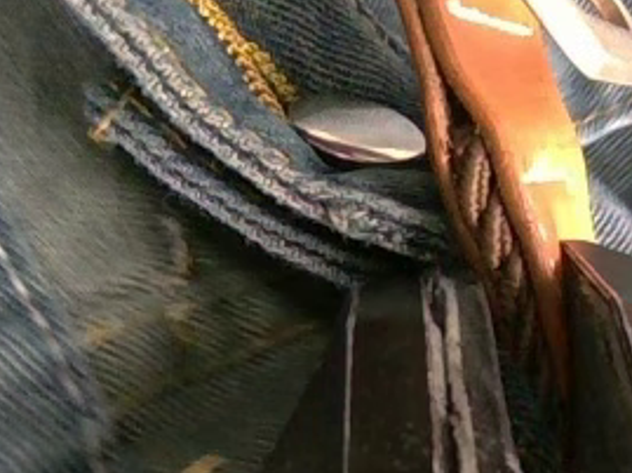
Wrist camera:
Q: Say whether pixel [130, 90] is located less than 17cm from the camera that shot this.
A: Yep.
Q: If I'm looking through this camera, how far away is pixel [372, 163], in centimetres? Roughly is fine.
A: 10cm.
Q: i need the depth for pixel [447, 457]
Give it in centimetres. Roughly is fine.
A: 7cm.
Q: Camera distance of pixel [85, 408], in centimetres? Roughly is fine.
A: 9cm.
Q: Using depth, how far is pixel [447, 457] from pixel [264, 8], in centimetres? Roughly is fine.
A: 6cm.
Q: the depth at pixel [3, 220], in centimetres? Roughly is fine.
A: 10cm.
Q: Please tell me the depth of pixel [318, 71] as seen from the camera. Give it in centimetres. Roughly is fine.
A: 11cm.
